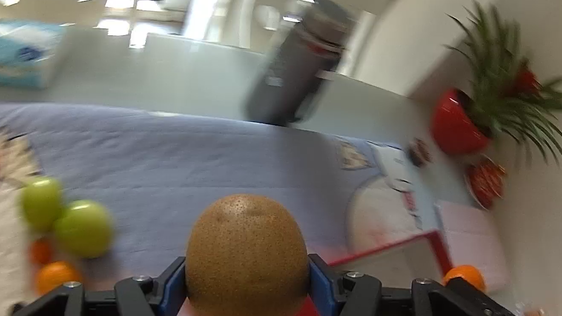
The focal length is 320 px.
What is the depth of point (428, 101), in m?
0.68
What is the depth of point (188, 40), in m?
0.49
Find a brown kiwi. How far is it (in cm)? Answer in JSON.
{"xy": [246, 252], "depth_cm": 11.5}
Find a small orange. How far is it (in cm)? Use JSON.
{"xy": [53, 275], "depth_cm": 21.7}
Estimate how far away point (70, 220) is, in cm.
23.1
